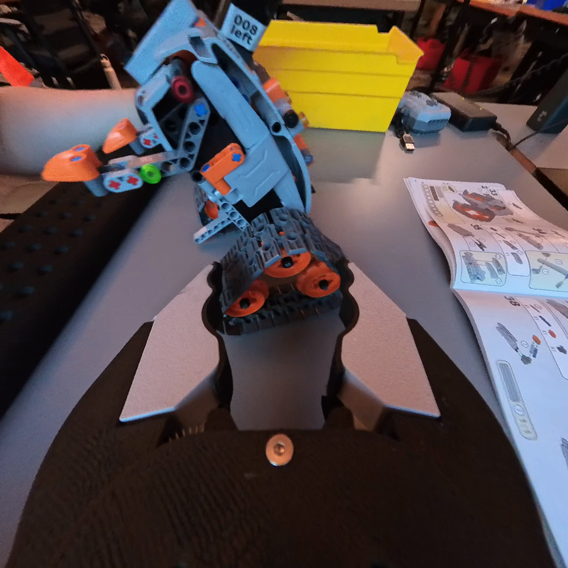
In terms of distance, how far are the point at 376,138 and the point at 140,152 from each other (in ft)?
1.30

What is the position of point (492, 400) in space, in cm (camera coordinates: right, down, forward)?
(14.1, 7.9, 16.1)

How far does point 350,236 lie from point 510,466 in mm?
222

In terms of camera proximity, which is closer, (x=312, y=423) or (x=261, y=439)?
(x=261, y=439)

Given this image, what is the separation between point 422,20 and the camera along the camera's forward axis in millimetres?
4233

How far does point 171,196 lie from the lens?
285 millimetres

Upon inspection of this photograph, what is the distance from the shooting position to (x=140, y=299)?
20.0 centimetres

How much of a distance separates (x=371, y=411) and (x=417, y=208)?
11.28 inches

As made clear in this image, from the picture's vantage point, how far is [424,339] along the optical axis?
82 millimetres

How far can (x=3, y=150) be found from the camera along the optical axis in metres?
0.29

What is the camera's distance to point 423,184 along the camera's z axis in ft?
1.02

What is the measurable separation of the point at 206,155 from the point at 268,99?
40 millimetres

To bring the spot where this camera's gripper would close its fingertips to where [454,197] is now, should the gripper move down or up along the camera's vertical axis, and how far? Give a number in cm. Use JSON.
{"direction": "up", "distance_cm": 9.5}

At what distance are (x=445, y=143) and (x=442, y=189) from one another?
15.0cm

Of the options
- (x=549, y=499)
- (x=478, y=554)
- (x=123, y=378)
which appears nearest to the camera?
(x=478, y=554)

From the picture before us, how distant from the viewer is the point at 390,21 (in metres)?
1.24

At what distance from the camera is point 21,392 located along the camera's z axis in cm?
15.6

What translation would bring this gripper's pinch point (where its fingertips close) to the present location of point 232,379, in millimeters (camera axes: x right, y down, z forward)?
(-33, 78, 9)

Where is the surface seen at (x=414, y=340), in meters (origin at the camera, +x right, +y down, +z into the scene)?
(0.044, 0.019, 0.081)

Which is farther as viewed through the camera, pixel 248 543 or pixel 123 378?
pixel 123 378

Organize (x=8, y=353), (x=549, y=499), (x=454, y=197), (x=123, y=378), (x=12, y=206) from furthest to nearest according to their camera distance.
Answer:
1. (x=12, y=206)
2. (x=454, y=197)
3. (x=8, y=353)
4. (x=549, y=499)
5. (x=123, y=378)

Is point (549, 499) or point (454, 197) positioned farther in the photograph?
point (454, 197)

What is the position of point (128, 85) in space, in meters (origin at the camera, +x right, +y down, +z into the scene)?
(-1.687, -2.159, 2.591)

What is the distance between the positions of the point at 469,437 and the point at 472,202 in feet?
1.08

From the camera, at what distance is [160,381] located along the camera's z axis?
0.07 metres

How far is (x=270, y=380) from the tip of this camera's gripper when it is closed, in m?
0.08

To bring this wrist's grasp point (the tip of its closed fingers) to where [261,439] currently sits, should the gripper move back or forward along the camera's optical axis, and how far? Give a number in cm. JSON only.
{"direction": "back", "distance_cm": 10.1}
